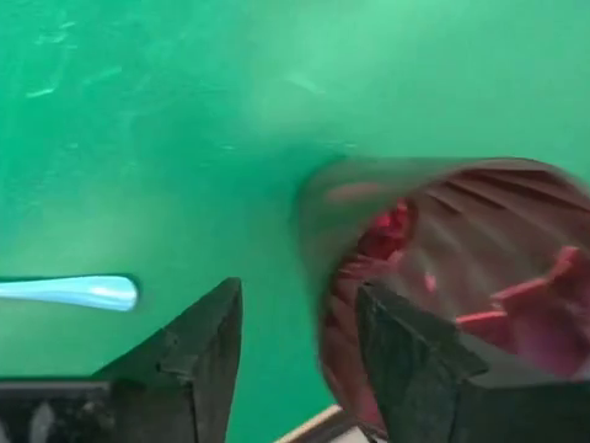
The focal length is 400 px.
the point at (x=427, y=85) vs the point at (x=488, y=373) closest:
the point at (x=488, y=373)
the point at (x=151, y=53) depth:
19 centimetres
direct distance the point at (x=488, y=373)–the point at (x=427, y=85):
19 centimetres
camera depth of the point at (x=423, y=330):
8 centimetres
